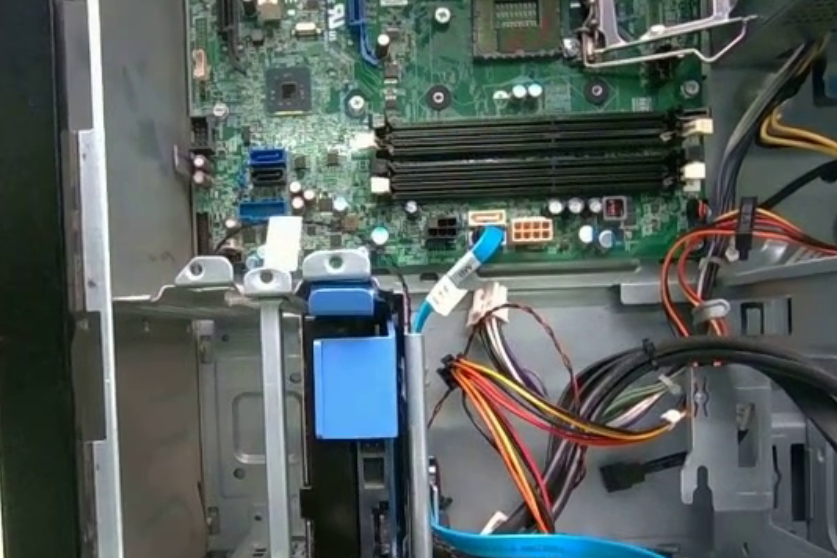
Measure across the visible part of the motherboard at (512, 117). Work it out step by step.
Actual size ≈ 23.4 cm
Endpoints: (192, 117), (698, 117)
Size in pixels = 698 - 192 = 506 px
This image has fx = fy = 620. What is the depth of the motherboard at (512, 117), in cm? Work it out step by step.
Distance = focal length · actual size / size in pixels = 620 · 23.4 / 506 = 28.7 cm
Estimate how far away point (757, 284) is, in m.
0.25
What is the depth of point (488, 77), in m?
0.30
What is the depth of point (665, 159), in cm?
28.7
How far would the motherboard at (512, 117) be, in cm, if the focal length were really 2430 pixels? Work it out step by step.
Distance = focal length · actual size / size in pixels = 2430 · 23.4 / 506 = 112.4 cm
